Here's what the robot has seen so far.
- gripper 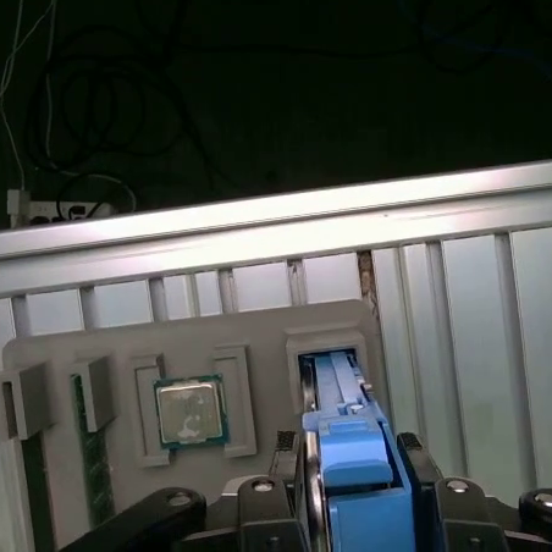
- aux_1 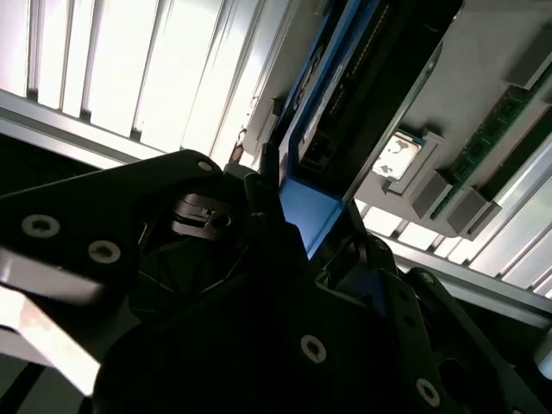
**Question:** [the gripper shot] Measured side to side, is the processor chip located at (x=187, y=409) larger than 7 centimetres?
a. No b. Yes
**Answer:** a.

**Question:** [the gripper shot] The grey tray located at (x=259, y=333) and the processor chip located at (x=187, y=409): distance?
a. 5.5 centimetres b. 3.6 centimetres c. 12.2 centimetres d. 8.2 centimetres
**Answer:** a.

